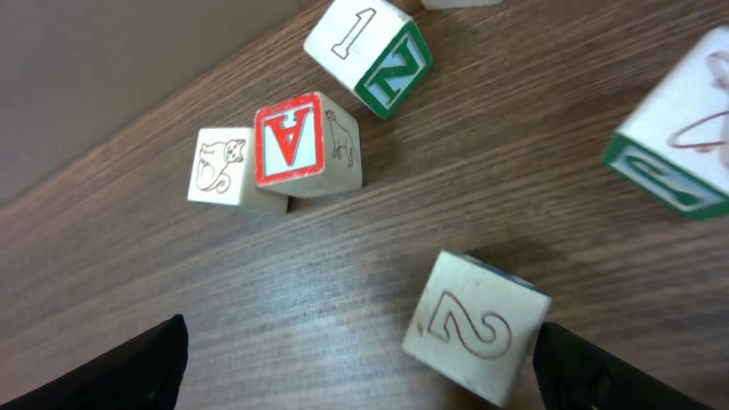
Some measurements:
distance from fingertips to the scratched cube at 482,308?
0.033 m.
